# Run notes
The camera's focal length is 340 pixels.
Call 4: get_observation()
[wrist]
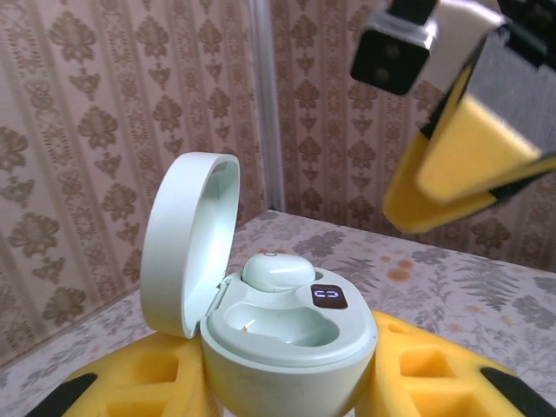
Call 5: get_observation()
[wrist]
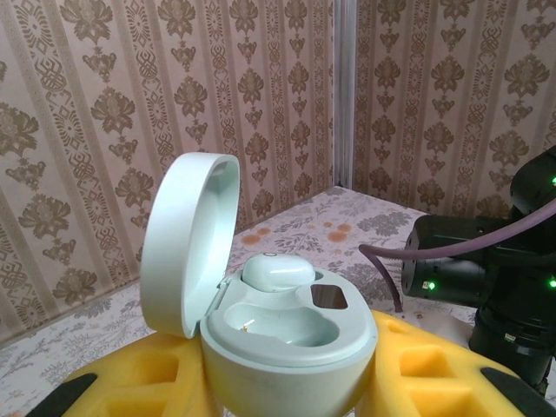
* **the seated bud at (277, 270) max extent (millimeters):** 20
